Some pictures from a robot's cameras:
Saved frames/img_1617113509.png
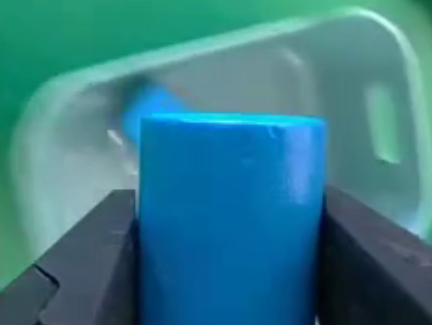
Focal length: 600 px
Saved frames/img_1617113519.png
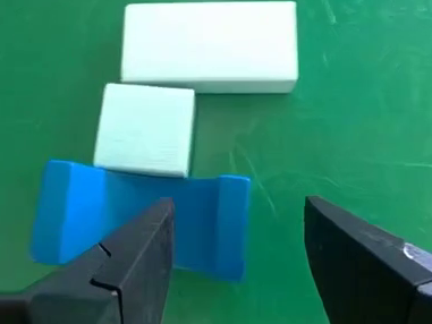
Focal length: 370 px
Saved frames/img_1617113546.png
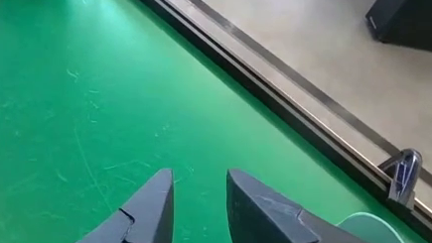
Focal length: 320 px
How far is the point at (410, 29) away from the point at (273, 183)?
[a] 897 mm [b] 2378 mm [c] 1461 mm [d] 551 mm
b
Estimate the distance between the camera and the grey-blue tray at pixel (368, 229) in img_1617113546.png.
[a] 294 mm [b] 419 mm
a
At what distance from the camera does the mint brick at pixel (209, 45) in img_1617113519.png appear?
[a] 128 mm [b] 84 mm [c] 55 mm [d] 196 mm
a
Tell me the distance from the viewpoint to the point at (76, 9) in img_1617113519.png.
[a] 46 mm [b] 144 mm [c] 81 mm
b
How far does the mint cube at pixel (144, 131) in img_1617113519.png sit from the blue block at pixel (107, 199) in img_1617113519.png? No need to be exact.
26 mm
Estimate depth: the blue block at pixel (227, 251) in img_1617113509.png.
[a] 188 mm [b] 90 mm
b
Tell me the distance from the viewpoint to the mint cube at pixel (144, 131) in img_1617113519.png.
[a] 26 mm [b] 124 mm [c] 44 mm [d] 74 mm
b
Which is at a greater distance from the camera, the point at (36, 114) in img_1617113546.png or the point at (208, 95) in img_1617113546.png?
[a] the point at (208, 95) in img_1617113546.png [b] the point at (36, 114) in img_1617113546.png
a
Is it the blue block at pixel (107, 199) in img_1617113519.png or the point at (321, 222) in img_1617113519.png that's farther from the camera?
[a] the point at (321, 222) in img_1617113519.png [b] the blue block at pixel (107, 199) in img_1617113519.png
b
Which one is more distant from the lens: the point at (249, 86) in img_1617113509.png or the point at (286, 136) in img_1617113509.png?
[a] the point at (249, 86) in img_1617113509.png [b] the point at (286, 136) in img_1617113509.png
a
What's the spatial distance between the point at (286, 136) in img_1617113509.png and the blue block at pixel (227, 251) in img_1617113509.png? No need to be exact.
19 mm
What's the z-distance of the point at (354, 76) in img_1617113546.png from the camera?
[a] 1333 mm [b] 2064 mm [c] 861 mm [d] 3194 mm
b
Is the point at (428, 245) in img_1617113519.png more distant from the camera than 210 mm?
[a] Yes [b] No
b
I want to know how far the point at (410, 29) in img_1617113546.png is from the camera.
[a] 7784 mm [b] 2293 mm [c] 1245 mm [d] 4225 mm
b
